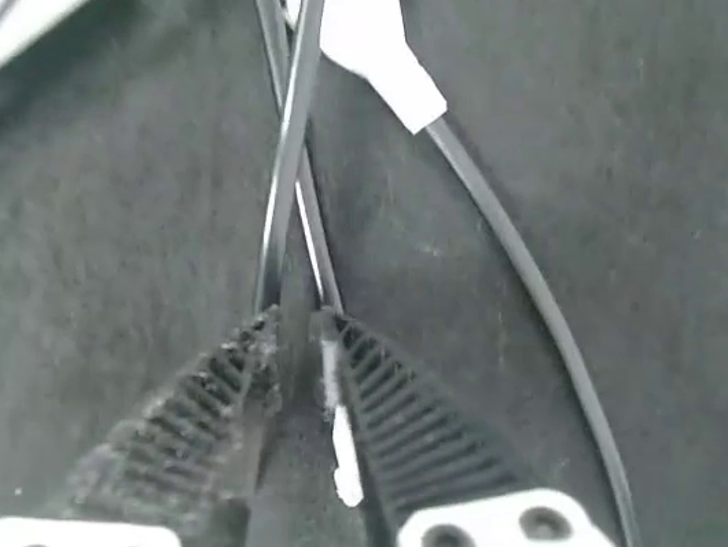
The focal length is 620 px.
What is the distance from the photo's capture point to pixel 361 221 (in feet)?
0.483

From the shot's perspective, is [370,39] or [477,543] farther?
[370,39]

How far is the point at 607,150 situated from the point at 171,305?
0.366 ft

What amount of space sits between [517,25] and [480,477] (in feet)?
0.353

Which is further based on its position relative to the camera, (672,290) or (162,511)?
(672,290)

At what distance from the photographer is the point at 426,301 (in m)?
0.152

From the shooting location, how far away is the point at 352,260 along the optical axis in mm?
148

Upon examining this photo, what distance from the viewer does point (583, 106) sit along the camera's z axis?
0.501ft

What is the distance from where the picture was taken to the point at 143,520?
80 mm

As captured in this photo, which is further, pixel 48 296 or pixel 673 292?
pixel 673 292

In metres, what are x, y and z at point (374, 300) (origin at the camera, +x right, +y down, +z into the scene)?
(0.002, 0.006, 0.150)

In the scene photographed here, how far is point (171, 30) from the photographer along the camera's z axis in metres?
0.135

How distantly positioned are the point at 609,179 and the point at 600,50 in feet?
0.103

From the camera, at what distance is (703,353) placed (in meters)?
0.167

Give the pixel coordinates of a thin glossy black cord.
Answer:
[293, 158]

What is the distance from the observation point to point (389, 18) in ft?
0.436

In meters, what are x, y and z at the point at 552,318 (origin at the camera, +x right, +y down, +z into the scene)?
(0.046, 0.011, 0.156)

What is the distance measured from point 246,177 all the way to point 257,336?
0.136 feet
